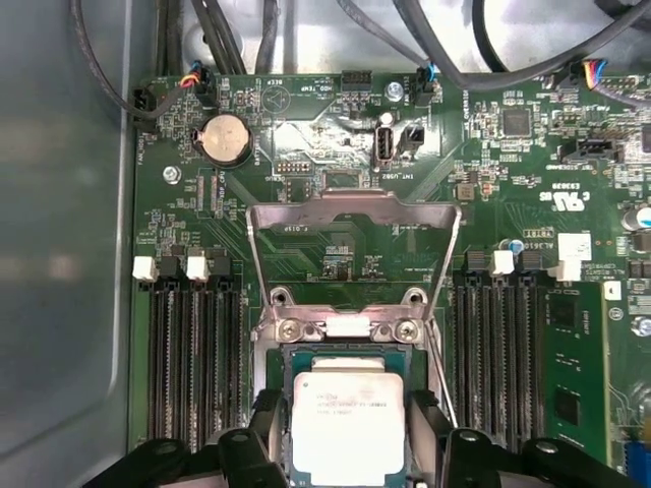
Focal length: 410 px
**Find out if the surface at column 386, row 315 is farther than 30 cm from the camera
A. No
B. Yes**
A

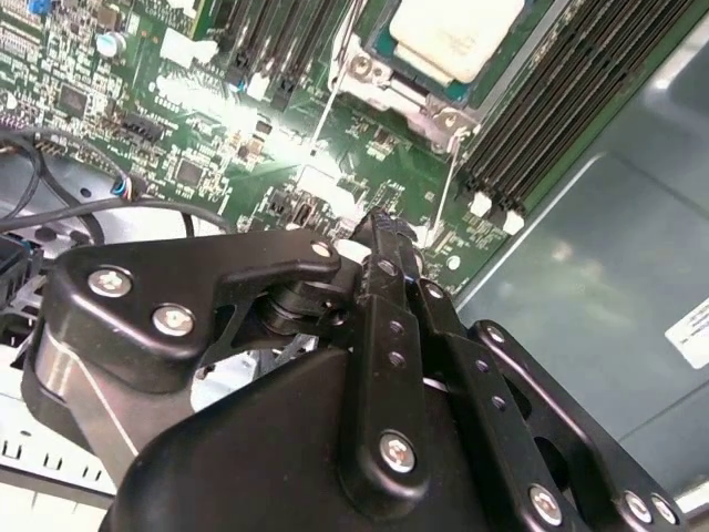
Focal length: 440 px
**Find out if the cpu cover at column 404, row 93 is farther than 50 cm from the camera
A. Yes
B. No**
B

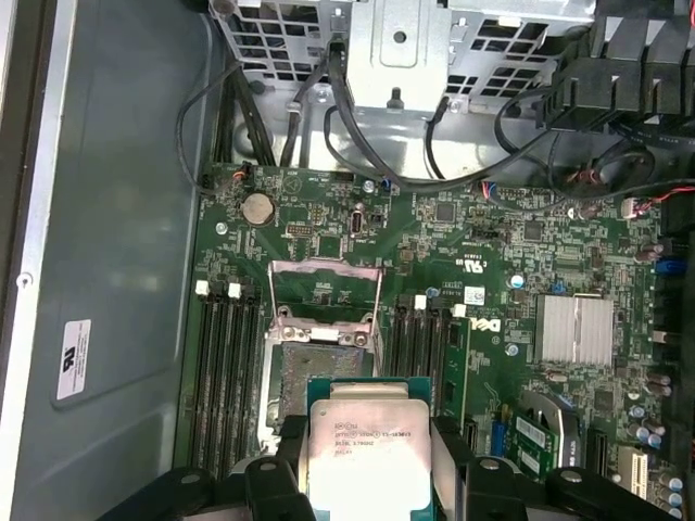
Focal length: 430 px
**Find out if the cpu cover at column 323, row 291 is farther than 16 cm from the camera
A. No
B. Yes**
B

